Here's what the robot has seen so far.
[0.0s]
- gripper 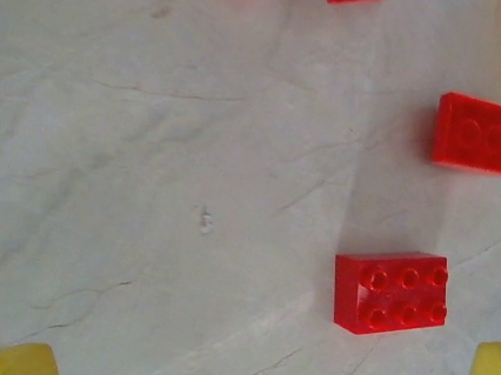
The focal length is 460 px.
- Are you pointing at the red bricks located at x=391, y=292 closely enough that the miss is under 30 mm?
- no
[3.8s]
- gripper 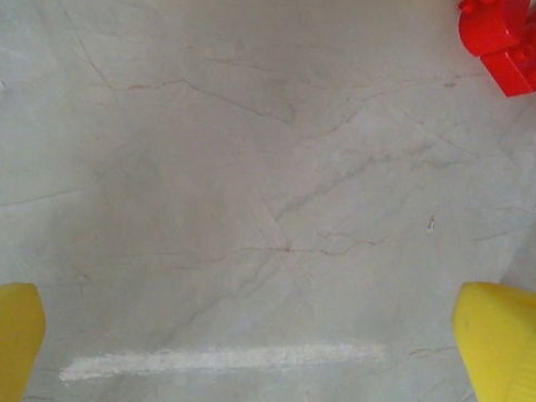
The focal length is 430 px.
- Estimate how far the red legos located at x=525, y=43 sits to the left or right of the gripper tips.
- From here, 165 mm right.
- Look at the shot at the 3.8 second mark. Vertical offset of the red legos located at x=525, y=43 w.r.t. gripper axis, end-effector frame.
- 15 mm up relative to the gripper axis.
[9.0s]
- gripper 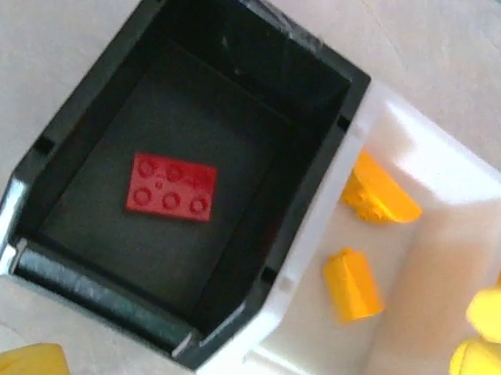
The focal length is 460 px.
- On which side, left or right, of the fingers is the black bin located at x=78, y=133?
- For the black bin located at x=78, y=133, it's left.
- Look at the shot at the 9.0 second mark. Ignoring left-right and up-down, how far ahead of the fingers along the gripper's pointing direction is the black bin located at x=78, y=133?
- 131 mm ahead.
